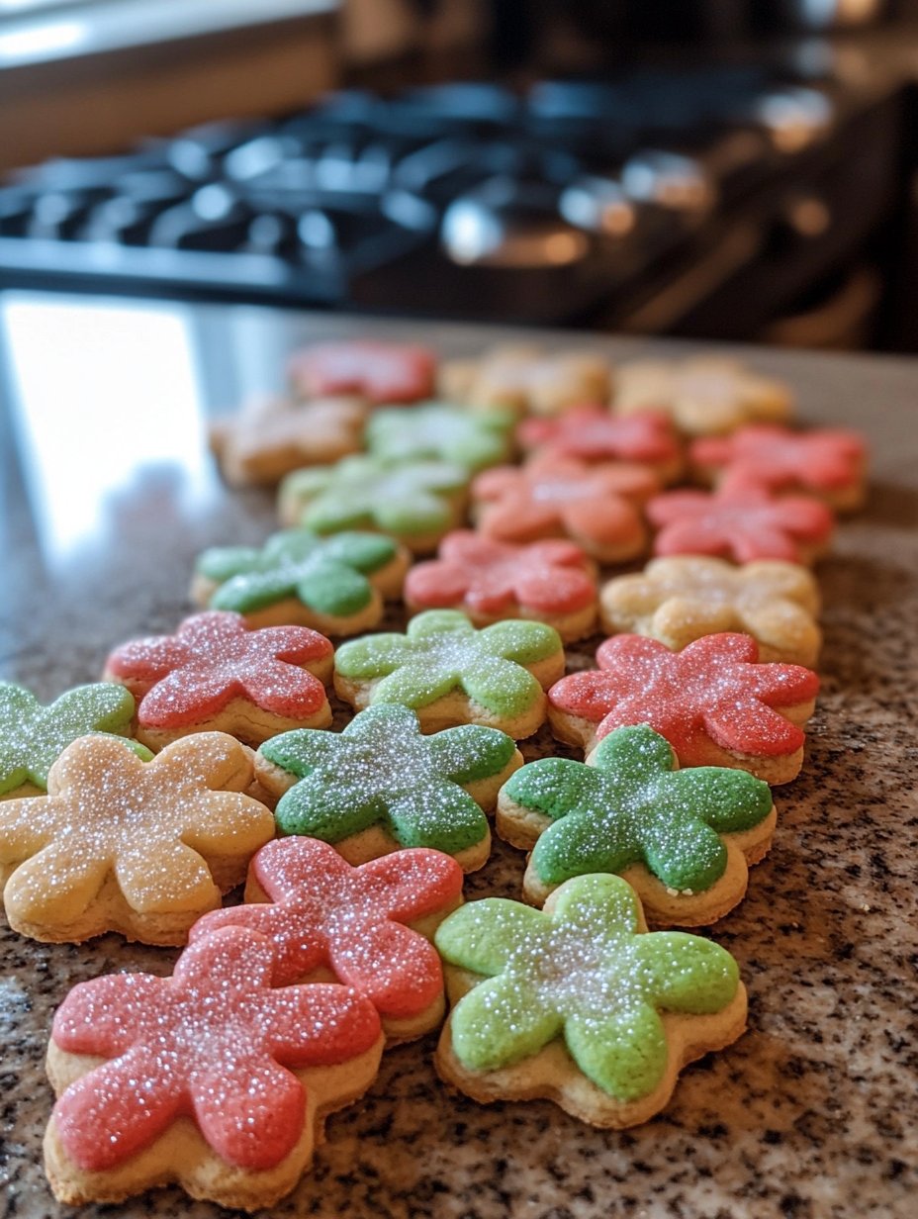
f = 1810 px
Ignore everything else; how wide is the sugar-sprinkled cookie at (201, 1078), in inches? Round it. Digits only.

3

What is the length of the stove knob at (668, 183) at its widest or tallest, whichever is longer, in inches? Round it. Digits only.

2

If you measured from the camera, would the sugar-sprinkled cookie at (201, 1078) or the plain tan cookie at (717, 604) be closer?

sugar-sprinkled cookie

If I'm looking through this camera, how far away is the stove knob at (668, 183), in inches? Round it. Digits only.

33

